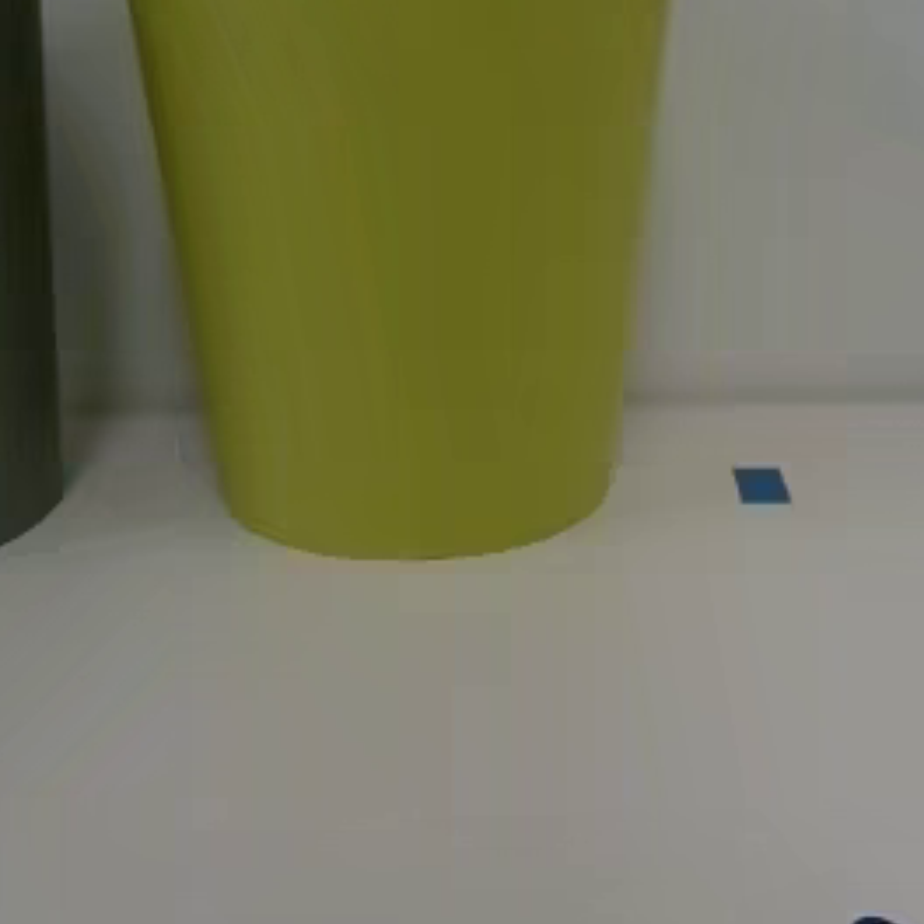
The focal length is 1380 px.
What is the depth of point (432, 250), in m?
0.444
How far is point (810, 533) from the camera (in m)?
0.504
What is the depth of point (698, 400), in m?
0.648
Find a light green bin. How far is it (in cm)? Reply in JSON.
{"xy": [404, 173], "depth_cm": 43.2}
